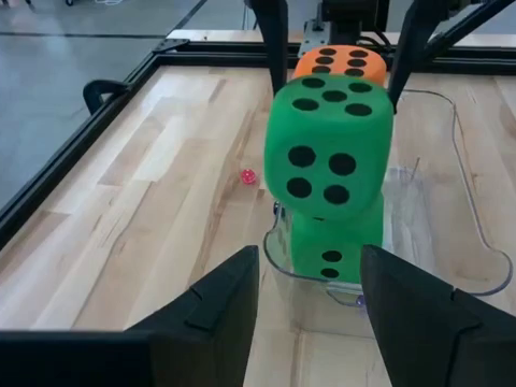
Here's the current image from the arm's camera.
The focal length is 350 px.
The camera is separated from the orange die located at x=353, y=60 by three hundred eighteen millimetres.
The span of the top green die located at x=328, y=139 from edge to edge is seventy-six millimetres.
